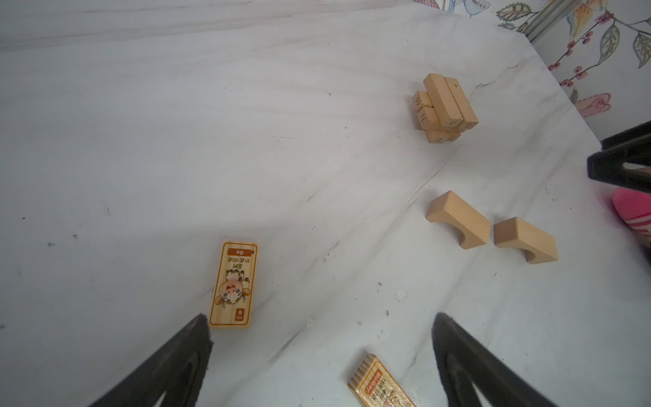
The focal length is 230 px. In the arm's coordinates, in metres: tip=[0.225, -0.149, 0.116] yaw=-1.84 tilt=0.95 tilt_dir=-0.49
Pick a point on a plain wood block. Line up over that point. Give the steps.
Plain wood block: at (451, 209)
Where the gripper would land: (282, 322)
Error right in the image ~ 0.172 m
Error up in the image ~ 0.100 m
Image right, in the arm's axes = (cos(yaw), sin(yaw)) = (cos(-1.84), sin(-1.84)) = (-0.266, -0.964)
Image up, in the arm's axes = (-sin(yaw), cos(yaw)) = (0.964, -0.266)
Move = error right * image right + error up * image up = 0.172 * (-0.266, -0.964) + 0.100 * (0.964, -0.266) = (0.051, -0.192) m
Goal = tip + move = (0.225, -0.149) + (0.051, -0.192) = (0.276, -0.341) m
Length of the move = sqrt(0.051**2 + (-0.192)**2) = 0.199 m
Lined up already (within 0.02 m)? 0.199 >= 0.02, so no
